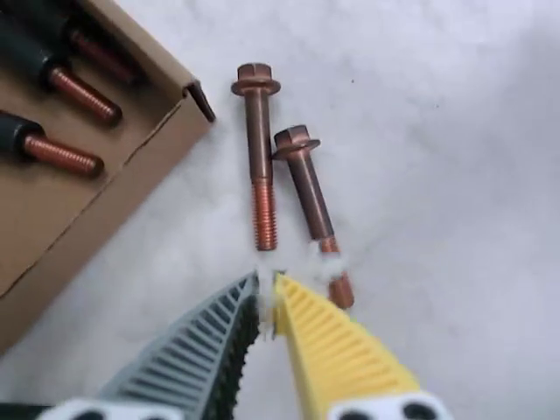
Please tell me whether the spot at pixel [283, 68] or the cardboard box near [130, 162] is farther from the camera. The spot at pixel [283, 68].
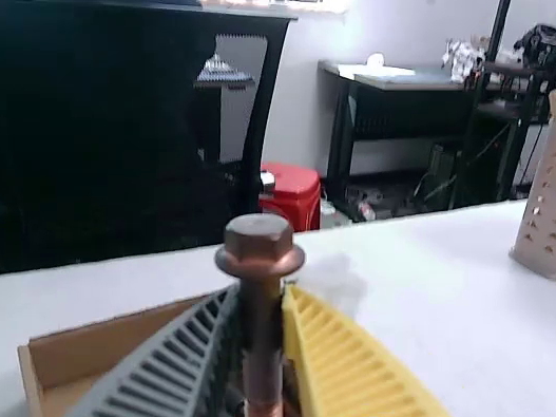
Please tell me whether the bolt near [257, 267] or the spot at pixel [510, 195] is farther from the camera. The spot at pixel [510, 195].
